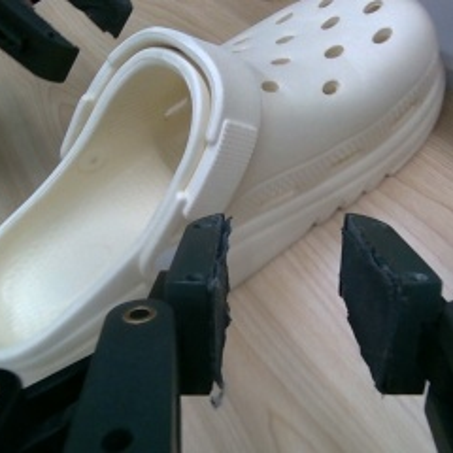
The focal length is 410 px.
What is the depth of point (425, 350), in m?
0.079
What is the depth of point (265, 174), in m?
0.164
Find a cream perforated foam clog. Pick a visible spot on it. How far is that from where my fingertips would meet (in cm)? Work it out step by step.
Where the fingertips would meet: pixel (284, 257), depth ≈ 11.2 cm
Cream perforated foam clog: pixel (251, 127), depth ≈ 14.2 cm
Ahead = object depth − fingertip depth = 14.2 − 11.2 = 3.0 cm
Right of the fingertips ≈ -0.9 cm
Down from the fingertips ≈ -4.3 cm
Total distance = √(ahead² + right² + down²) = √(3.0² + (-0.9)² + (-4.3)²) = 5.3 cm
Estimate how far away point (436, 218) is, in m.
0.197
